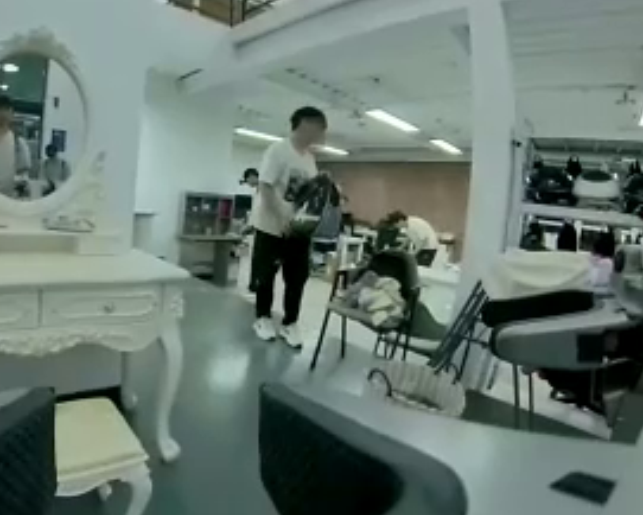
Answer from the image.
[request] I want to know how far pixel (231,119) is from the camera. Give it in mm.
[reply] In camera coordinates, pixel (231,119) has a depth of 5013 millimetres.
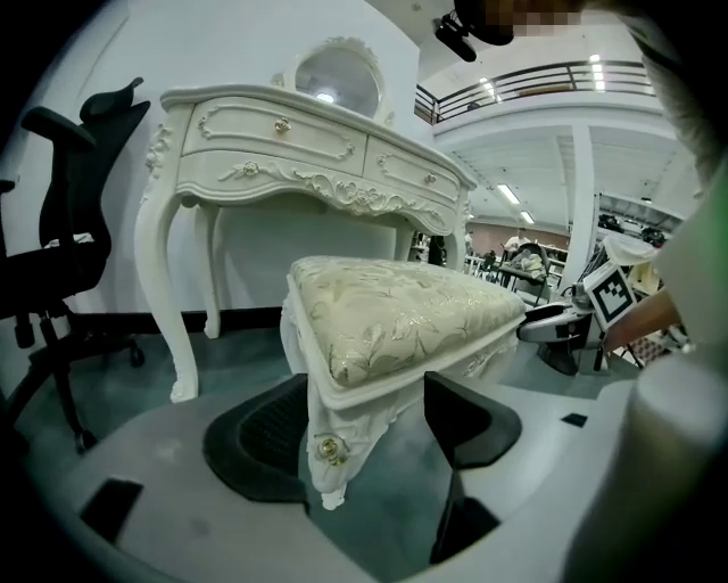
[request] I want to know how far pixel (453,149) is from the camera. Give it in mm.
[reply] In camera coordinates, pixel (453,149) has a depth of 2424 millimetres.
